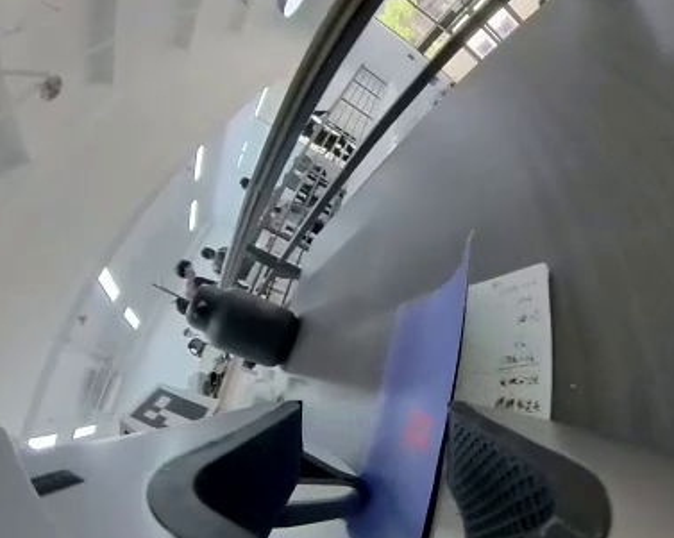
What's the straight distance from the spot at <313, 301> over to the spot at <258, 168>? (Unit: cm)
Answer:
The distance is about 48.9 cm.
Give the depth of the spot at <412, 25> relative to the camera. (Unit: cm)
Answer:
Depth: 470.7 cm.
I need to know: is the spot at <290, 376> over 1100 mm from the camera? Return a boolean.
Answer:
False
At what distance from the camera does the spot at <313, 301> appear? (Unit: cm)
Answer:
About 55.0 cm.
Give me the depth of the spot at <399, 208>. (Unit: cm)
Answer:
About 37.6 cm from the camera.
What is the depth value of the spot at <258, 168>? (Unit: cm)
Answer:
It's roughly 80.2 cm from the lens.
